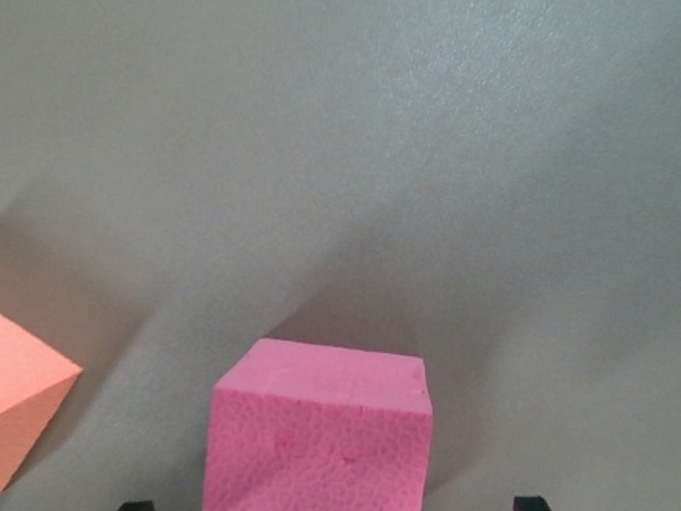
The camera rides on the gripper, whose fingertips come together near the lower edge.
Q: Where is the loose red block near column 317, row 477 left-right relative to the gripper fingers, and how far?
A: Left 0.5 centimetres
